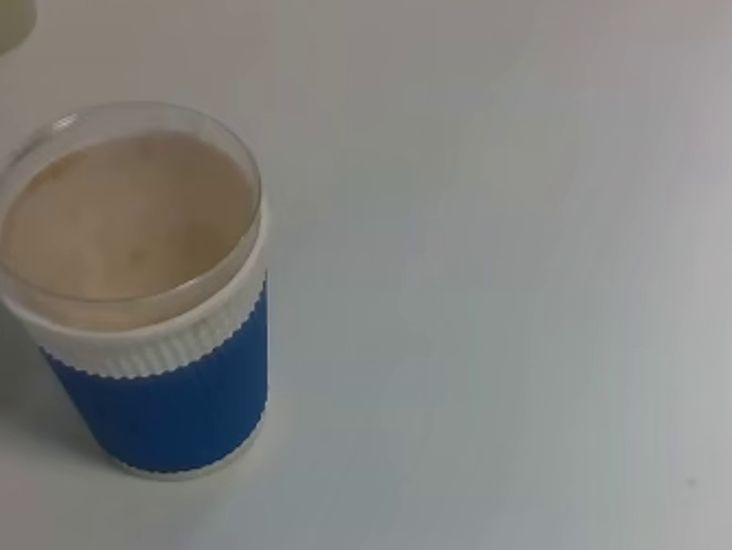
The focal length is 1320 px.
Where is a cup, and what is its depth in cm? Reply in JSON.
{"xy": [163, 371], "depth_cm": 34.4}
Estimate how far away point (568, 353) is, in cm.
42.7
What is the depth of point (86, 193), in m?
0.363
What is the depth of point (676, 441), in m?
0.405
